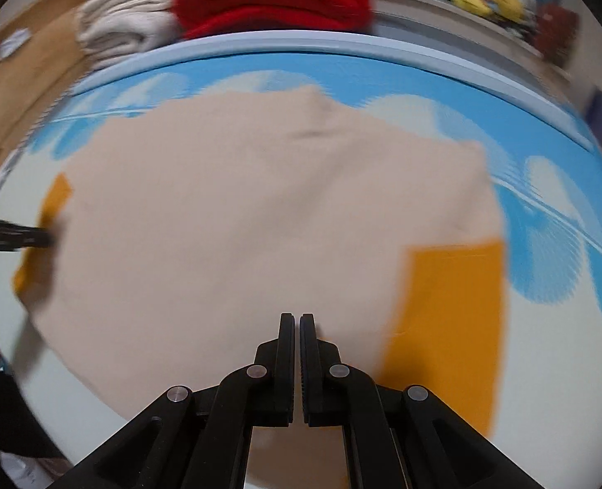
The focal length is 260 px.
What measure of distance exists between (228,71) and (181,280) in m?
0.506

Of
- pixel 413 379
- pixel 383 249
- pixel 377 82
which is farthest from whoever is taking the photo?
pixel 377 82

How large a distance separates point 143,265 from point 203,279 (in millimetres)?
58

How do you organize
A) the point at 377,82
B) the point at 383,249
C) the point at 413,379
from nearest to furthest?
the point at 413,379 → the point at 383,249 → the point at 377,82

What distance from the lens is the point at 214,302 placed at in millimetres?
160

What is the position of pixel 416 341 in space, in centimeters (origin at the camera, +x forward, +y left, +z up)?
(14.7, -7.6, -6.3)

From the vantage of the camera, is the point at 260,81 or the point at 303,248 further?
the point at 260,81

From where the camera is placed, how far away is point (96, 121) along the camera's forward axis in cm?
43.2

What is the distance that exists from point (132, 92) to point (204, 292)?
0.656 m

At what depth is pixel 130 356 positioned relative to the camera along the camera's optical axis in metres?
0.145

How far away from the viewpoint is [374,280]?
164 millimetres

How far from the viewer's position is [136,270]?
0.564 feet

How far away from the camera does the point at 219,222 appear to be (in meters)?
0.192

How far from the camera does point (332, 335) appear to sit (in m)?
0.151

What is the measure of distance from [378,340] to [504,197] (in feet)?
1.003

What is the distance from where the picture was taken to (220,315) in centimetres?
15.6

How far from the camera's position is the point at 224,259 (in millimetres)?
175

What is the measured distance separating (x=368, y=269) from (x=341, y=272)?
1.8cm

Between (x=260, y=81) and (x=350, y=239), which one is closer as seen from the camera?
(x=350, y=239)

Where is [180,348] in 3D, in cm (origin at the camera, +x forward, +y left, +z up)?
(14.7, 8.1, -6.9)

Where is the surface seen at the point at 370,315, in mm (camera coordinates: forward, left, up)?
(155, -45, -45)

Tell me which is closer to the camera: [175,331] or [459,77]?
[175,331]

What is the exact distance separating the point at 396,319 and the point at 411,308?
1.4 cm
